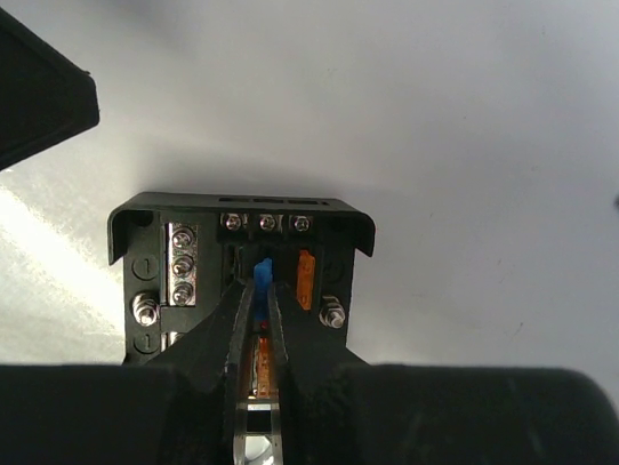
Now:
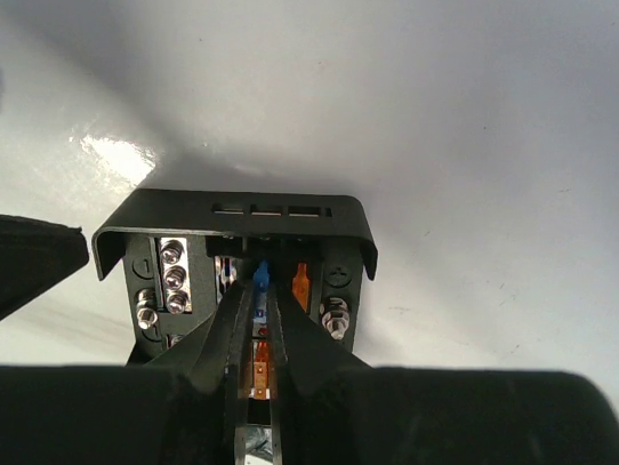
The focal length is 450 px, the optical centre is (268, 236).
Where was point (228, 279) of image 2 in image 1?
moved
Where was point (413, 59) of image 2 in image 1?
[415, 62]
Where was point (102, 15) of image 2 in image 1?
[159, 31]
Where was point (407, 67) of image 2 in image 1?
[410, 69]
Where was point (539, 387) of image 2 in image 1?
on the gripper
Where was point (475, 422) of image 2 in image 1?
on the gripper
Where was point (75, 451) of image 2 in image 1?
on the gripper
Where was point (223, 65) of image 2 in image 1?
[262, 71]
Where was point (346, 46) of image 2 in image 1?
[362, 52]
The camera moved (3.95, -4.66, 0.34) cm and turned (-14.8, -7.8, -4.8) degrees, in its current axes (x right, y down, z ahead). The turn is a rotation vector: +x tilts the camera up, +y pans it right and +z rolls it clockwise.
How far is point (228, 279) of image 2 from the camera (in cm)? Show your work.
Match in image 1: it moved, so can't triangulate
Depth by eye ≈ 14.2 cm
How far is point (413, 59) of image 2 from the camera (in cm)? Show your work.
Match in image 1: (415, 62)
Lens distortion: small
Corrected for the turn = (415, 62) rotated by (14.8, 7.8, 4.8) degrees = (539, -88)
Disparity in y = -88 - 59 = -147 px
Pixels from centre = -88 - 236 = -324 px
Depth = (focal length × move down - pixels from centre × move ahead) / disparity = (450 × (-4.66) - (-324) × 0.34) / (-147) = (-2097 - (-110.16)) / (-147) = -1986.84 / (-147) = 13.5 cm
